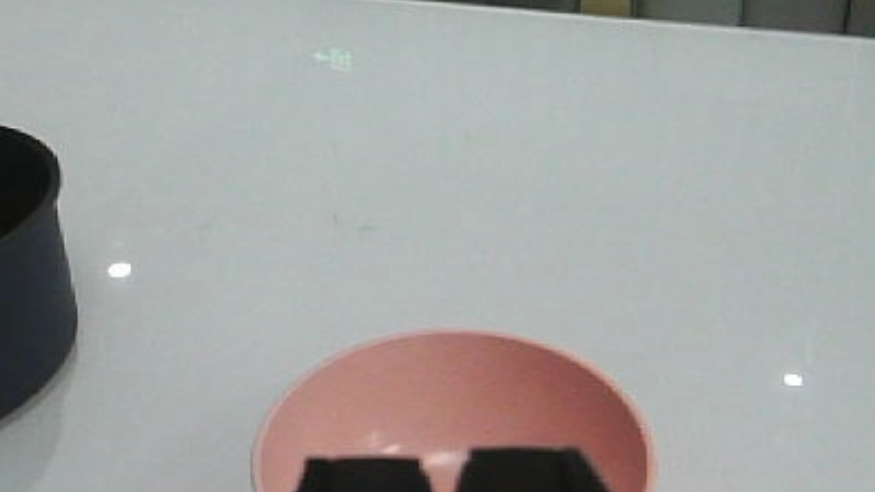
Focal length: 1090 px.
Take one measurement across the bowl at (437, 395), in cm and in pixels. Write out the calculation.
True span ≈ 13.1 cm
Edges: (262, 429), (645, 429)
Span in pixels = 645 - 262 = 383 px
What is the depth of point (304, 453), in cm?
38.9
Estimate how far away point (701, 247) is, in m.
0.591
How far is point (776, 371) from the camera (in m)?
0.495
